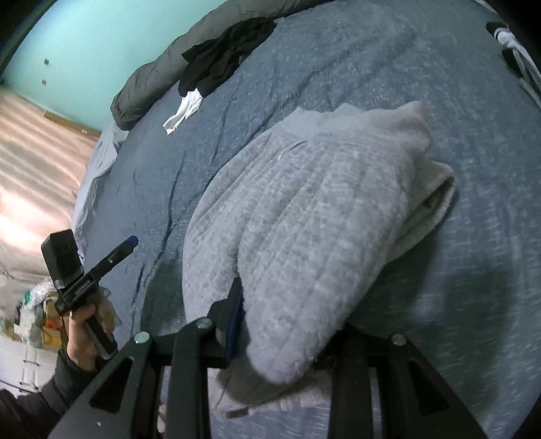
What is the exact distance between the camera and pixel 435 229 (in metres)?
0.142

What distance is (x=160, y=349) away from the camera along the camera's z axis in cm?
6.6

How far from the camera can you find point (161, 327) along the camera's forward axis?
1.053 ft

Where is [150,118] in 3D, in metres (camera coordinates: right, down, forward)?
(-0.629, -0.597, 0.834)

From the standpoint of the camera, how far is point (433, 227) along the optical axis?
0.435 feet

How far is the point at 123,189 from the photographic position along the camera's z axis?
69.2 centimetres

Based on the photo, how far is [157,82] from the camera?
74.7 centimetres

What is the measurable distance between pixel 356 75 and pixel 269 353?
0.364 metres

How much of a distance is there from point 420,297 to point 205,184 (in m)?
0.351

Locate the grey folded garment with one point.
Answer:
[314, 219]

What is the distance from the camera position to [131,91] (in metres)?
0.815

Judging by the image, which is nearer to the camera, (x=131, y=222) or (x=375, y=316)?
(x=375, y=316)

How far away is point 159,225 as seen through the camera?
41.7cm

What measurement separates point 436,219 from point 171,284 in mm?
382

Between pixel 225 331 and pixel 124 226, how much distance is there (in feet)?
2.194

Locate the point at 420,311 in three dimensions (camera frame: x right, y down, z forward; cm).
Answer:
(12.2, 6.5, 13.0)

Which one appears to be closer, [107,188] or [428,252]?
[428,252]

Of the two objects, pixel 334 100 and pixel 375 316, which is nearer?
pixel 375 316
